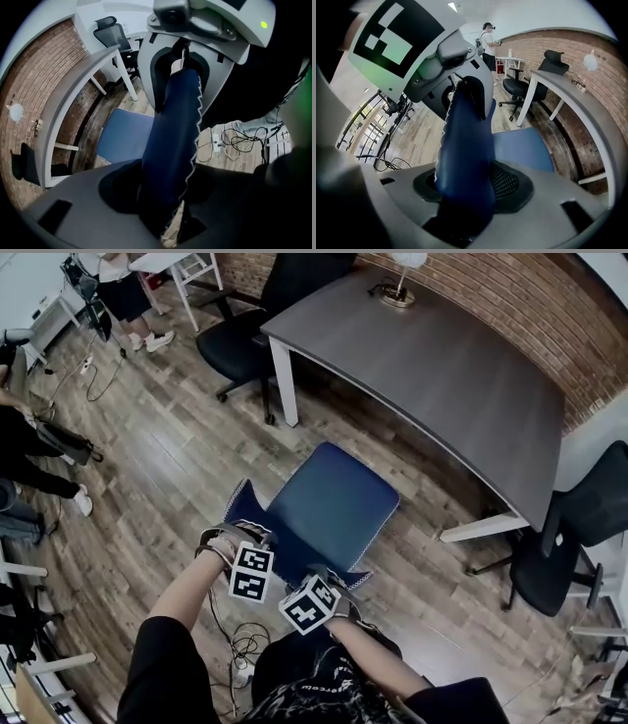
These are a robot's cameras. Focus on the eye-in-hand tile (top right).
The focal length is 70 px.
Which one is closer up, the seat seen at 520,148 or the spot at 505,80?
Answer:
seat seen at 520,148
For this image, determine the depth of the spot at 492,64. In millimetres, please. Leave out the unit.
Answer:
1474
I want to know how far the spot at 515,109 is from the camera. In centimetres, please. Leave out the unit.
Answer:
103.9
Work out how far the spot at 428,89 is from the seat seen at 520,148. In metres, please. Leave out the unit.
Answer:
0.543
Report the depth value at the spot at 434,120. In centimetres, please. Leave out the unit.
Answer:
130.5
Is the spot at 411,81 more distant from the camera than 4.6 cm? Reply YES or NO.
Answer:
YES
